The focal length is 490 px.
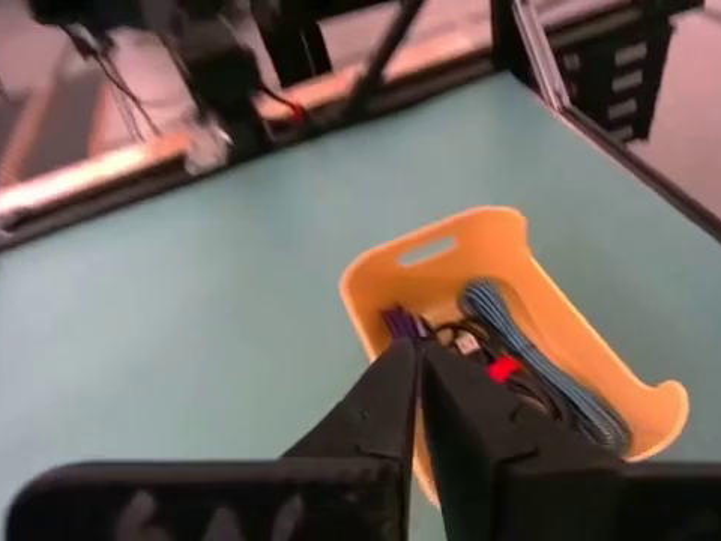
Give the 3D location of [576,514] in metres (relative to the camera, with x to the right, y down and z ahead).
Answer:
(0.019, 0.022, 0.043)

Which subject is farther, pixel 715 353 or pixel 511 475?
pixel 715 353

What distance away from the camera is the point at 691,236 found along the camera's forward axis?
433mm

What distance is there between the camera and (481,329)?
40.7cm

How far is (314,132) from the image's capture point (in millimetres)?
711

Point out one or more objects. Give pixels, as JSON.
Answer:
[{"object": "red band", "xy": [500, 368]}]

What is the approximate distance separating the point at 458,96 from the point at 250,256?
0.40 m

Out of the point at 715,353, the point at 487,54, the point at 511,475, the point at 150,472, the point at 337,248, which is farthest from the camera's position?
the point at 487,54

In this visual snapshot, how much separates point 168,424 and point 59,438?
103 millimetres

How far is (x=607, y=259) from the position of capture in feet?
1.44

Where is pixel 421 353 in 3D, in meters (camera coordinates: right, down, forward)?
(0.012, 0.017, 0.097)

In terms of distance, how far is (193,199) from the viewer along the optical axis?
66.7 centimetres

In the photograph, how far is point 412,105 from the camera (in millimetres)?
724

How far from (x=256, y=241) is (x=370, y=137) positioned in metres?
0.23

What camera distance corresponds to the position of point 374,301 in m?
0.40

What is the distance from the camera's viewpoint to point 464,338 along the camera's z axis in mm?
402

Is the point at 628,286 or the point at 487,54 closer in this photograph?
the point at 628,286
